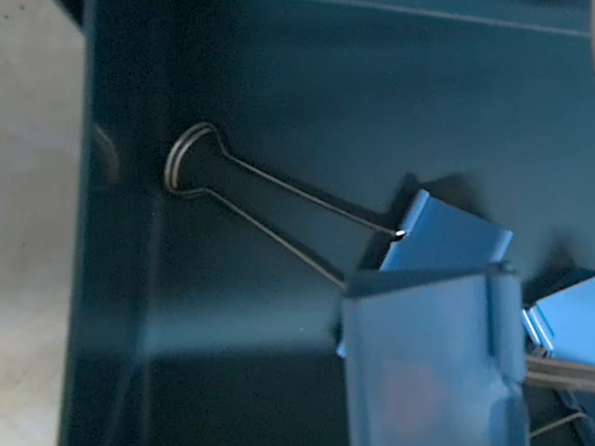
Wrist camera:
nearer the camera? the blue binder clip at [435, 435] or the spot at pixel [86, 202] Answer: the blue binder clip at [435, 435]
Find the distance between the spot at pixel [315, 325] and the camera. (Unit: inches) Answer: approx. 7.4 inches
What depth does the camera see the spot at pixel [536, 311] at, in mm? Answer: approx. 176 millimetres
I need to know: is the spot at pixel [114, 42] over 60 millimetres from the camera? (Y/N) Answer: Y
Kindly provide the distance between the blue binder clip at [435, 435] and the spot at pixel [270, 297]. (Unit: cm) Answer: approx. 10.6 centimetres
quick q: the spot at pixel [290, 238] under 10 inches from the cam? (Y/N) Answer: Y
